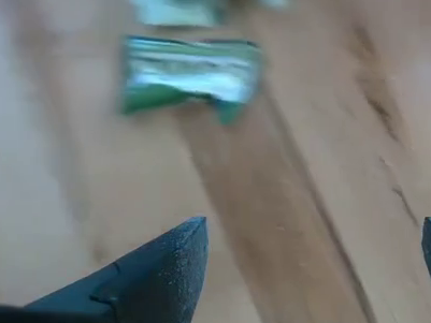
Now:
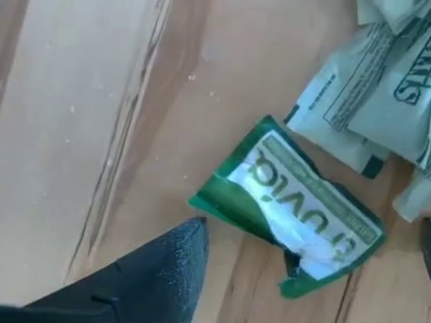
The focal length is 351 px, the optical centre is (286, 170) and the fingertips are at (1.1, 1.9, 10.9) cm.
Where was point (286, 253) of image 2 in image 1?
[206, 99]
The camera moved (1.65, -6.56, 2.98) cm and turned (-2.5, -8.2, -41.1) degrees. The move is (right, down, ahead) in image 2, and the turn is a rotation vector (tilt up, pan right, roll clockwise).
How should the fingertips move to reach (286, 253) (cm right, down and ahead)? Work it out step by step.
In image 1: (206, 99)
Lens distortion: small
Without the rotation = (206, 99) rotated by (2.5, 8.2, 41.1) degrees = (324, 67)
Disparity in y = 67 − 253 = -186 px
Pixels from centre = 67 − 170 = -103 px
Depth = (focal length × move down − pixels from centre × move ahead) / disparity = (351 × (-6.56) − (-103) × 2.98) / (-186) = (-2302.56 − (-306.94)) / (-186) = -1995.62 / (-186) = 10.7 cm
Right of the camera = (x − centre x) × depth / focal length = (286 − 286) × 10.7 / 351 = 0.0 cm
Down from the camera = (y − centre y) × depth / focal length = (253 − 170) × 10.7 / 351 = 2.5 cm
From the fingertips = (right, down, depth) − fingertips = (0.0, 2.5, 10.7) − (1.1, 1.9, 10.9) = (-1.1, 0.6, -0.2) cm
Would the fingertips close on that exact spot? yes
